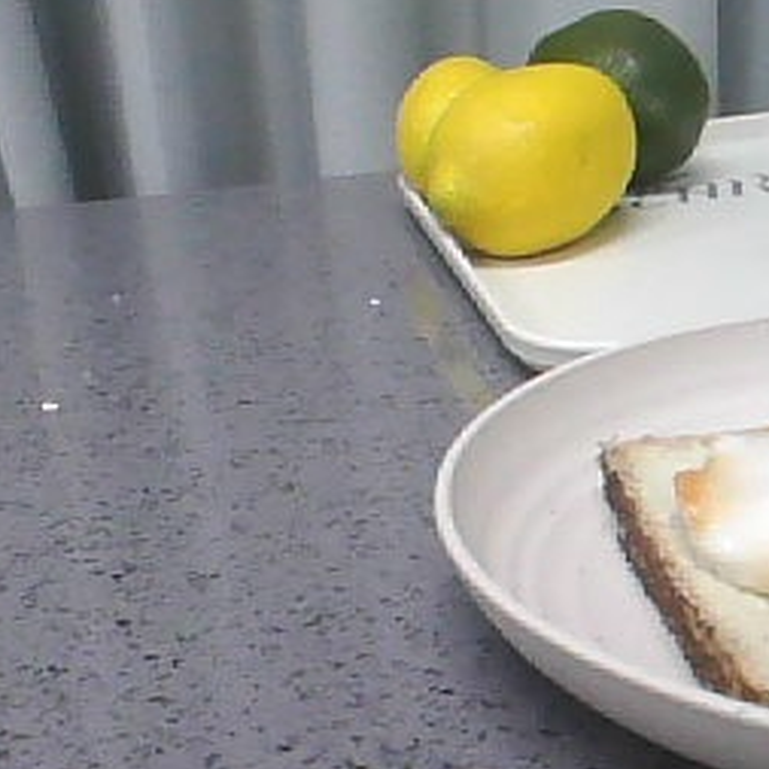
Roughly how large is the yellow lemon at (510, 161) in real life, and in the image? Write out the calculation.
Real size ≈ 7.3 cm
Edge pixels: (427, 161), (633, 161)
Size in the image = 633 − 427 = 206 px
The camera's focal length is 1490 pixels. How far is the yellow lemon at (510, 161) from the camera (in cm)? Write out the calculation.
Distance from the camera = focal length × real size / size in the image = 1490 × 7.3 / 206 = 52.8 cm
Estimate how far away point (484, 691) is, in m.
0.28
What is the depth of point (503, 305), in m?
0.48
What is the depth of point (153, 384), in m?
0.45
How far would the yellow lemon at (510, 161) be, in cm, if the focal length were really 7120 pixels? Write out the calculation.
Distance from the camera = focal length × real size / size in the image = 7120 × 7.3 / 206 = 252.3 cm
